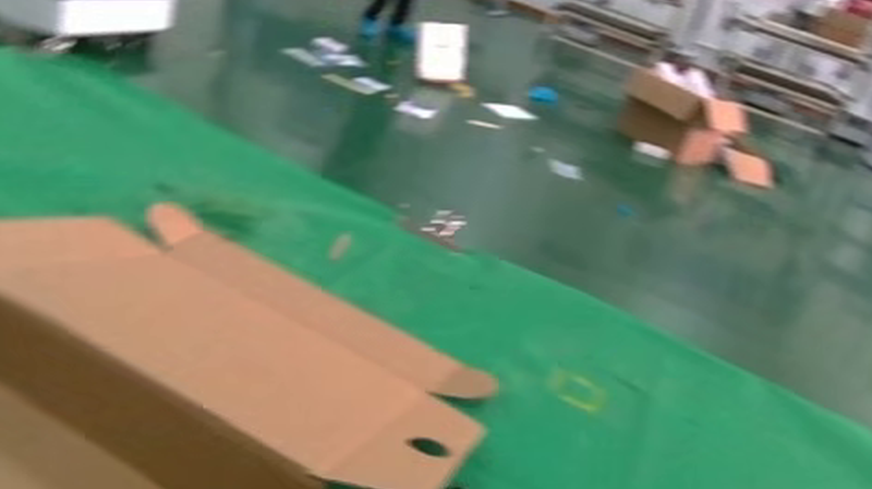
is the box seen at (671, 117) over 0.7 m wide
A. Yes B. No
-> B
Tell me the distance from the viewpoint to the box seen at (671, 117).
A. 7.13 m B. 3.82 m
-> B
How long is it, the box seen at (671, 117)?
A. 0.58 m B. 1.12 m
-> A
